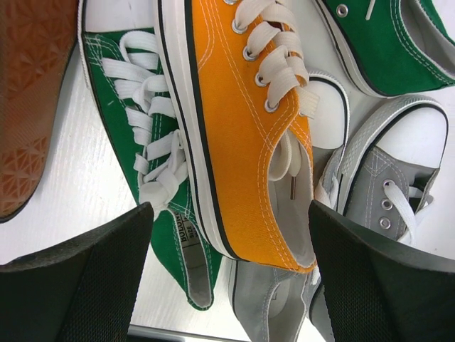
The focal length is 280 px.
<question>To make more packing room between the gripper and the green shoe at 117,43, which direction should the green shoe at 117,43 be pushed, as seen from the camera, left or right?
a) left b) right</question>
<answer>a)</answer>
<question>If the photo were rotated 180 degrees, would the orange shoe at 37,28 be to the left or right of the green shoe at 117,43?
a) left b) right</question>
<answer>b)</answer>
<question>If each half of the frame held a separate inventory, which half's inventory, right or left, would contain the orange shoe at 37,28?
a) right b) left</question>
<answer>b)</answer>
